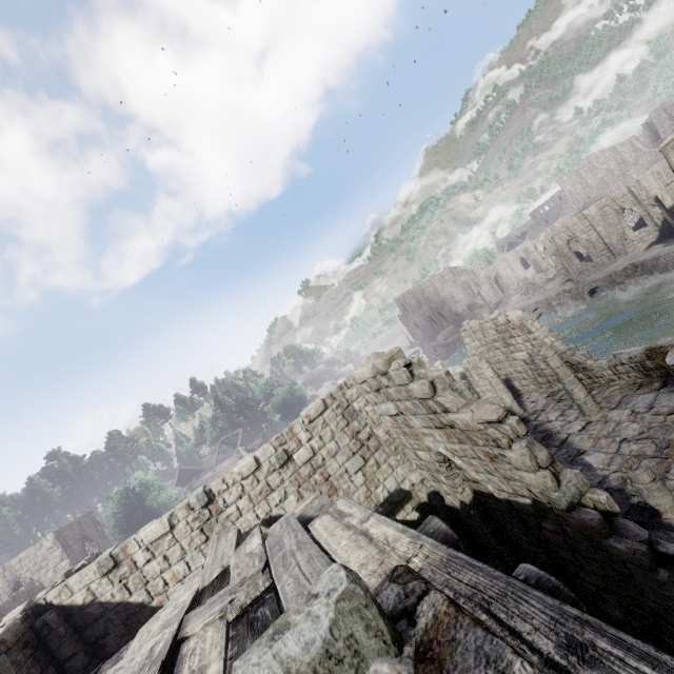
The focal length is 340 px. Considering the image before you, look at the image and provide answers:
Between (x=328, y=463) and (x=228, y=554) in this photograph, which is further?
(x=328, y=463)

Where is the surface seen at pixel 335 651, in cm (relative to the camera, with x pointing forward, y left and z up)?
(121, 1, -113)

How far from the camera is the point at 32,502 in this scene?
2470 inches

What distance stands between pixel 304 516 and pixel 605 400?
44.9 feet

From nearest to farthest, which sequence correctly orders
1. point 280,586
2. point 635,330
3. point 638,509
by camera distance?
point 280,586, point 638,509, point 635,330

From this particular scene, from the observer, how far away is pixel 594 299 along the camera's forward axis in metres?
36.2

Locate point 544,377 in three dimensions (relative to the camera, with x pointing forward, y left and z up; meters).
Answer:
(17.34, -10.70, -2.09)

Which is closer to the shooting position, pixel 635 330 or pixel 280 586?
pixel 280 586

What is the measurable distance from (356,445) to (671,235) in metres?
41.7

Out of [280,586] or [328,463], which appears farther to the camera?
[328,463]

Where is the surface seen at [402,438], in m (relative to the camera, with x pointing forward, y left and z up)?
(10.24, -2.00, -3.09)

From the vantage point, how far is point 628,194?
34.6 metres

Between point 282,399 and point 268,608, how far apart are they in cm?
6616

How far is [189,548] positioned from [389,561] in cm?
818

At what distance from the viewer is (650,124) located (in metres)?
52.1

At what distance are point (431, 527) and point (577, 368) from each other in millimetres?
15981

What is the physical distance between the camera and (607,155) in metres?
50.8

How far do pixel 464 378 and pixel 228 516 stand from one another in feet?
58.8

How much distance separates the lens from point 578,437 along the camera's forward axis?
12.8 m

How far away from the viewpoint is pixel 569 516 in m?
5.98

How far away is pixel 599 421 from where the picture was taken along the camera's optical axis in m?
12.9

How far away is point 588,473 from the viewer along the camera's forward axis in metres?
10.9

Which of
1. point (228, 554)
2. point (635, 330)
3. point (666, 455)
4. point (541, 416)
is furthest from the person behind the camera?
point (635, 330)
